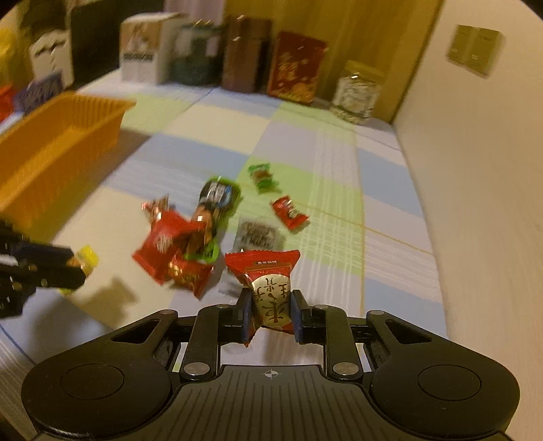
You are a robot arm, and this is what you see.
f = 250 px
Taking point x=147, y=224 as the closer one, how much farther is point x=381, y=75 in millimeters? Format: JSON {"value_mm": 201}
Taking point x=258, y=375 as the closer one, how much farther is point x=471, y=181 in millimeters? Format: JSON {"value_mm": 201}
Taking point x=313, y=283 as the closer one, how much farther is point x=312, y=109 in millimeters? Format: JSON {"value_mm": 291}
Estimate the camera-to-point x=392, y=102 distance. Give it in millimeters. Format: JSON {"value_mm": 550}
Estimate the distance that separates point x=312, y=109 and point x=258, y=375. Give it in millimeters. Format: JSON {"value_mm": 585}
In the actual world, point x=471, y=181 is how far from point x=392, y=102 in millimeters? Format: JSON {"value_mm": 408}
